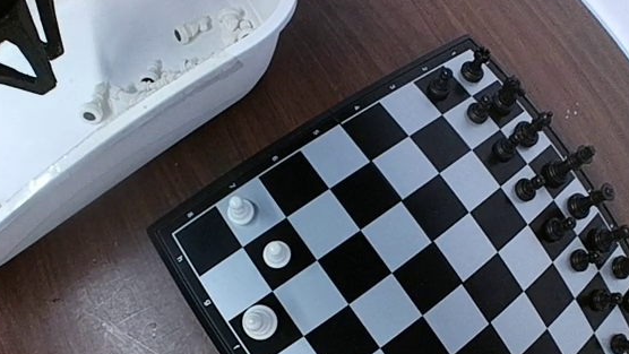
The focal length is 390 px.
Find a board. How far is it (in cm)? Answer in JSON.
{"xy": [427, 305], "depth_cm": 21.9}
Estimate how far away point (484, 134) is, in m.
0.244
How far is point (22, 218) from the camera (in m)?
0.180
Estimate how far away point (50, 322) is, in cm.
22.7
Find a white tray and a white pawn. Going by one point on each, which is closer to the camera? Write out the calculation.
White tray: at (27, 162), depth ≈ 24.8 cm
White pawn: at (258, 319), depth ≈ 21.0 cm
Comparison: 21.0 < 24.8
Closer to the camera: white pawn
